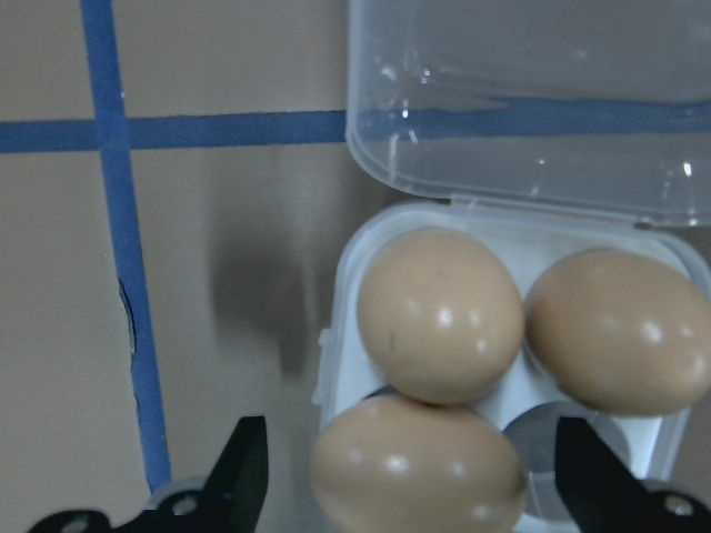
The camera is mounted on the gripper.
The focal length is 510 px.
<question>Estimate depth: the surface at column 387, row 371. Report lengths in centimetres. Digits only.</question>
<answer>12.3</answer>
<question>Now determine: the surface at column 566, row 201 or the surface at column 681, row 318, which is farther from the camera?</question>
<answer>surface at column 566, row 201</answer>
<question>Estimate the camera's range to the surface at column 429, row 24. Report lengths in centimetres. Digits only.</question>
<answer>15.3</answer>
<question>How far into the scene is the surface at column 109, row 224, counting from the camera in centimetres? Digits only.</question>
<answer>17.3</answer>
